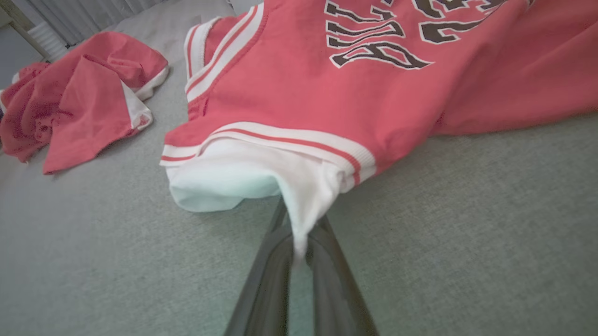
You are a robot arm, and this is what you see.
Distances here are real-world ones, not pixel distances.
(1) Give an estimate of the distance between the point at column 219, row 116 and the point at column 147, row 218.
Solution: Approximately 88 millimeters.
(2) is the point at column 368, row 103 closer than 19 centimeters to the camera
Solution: Yep.
